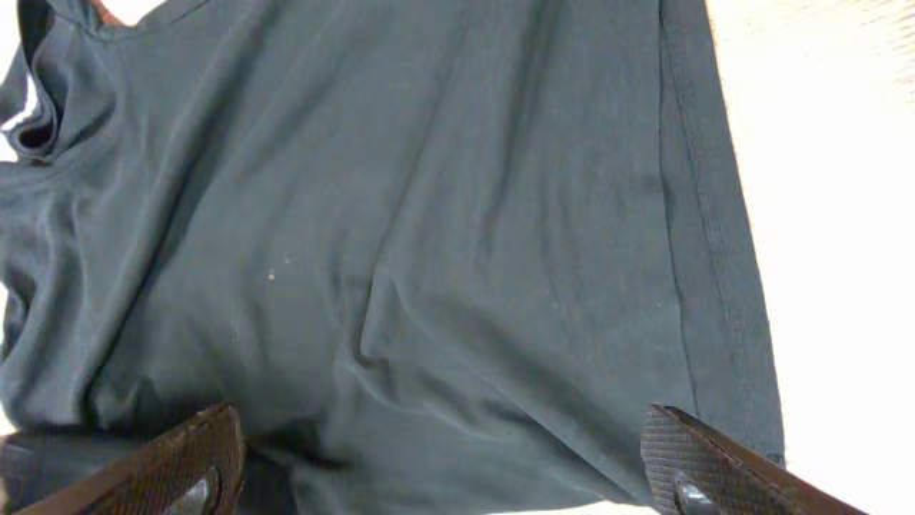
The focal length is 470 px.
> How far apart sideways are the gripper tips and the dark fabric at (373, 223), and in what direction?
53mm left, approximately.
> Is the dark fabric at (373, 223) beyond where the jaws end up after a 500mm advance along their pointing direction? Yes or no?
no
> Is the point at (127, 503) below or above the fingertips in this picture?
The point at (127, 503) appears below the fingertips in the picture.
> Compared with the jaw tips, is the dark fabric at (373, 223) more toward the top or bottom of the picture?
The dark fabric at (373, 223) is closer to the top edge than the jaw tips.
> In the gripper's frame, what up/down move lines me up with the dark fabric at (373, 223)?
Shift 35mm down.
